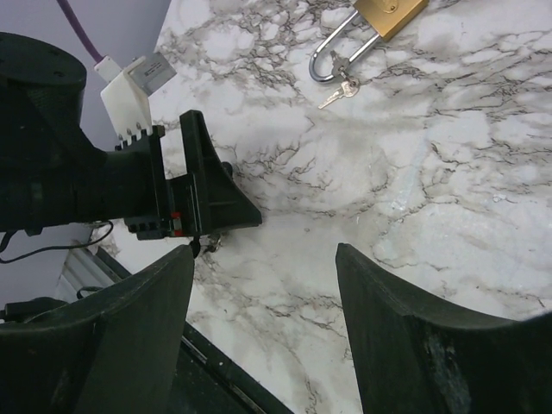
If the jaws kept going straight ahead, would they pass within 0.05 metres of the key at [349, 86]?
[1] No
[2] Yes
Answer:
1
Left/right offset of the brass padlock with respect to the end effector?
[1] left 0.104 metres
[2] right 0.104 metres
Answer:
2
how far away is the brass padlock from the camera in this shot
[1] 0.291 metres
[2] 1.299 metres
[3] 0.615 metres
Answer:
1
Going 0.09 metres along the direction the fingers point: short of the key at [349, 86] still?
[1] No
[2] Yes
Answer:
2
